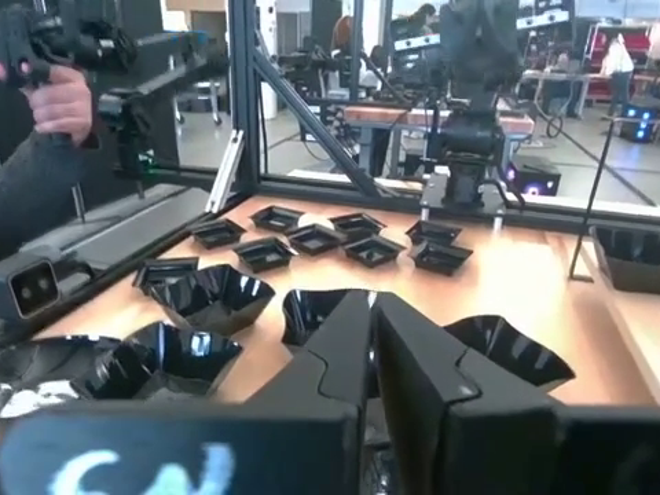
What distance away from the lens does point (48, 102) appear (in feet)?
1.59

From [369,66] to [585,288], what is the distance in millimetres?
1840

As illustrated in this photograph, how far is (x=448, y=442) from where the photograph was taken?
64mm

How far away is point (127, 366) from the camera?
12.66 inches

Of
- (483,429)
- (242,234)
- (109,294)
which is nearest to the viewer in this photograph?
(483,429)

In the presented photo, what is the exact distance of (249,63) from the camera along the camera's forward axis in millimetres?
680

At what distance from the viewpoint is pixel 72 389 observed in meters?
0.29

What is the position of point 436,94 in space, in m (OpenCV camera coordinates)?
(0.124, -0.178, 0.518)

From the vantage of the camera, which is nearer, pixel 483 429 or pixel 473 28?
pixel 483 429

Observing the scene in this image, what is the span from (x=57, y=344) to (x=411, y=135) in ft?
5.53

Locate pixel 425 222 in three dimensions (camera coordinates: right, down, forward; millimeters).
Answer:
(133, -35, 622)

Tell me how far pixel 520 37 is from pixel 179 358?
1.642ft

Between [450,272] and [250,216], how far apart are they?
289 millimetres

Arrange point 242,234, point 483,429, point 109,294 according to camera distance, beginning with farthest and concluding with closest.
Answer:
1. point 242,234
2. point 109,294
3. point 483,429

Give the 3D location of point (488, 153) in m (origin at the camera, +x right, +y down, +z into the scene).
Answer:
(0.224, -0.133, 0.629)

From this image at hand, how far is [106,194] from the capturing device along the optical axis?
2.76 meters

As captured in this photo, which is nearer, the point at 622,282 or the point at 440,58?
the point at 622,282

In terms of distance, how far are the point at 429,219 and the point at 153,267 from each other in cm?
39.3

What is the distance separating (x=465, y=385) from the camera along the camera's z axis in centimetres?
6.4

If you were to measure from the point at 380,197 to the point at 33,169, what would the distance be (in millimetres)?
469

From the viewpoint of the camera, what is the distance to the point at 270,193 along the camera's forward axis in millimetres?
750

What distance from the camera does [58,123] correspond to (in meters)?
0.50

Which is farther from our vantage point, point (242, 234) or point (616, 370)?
point (242, 234)
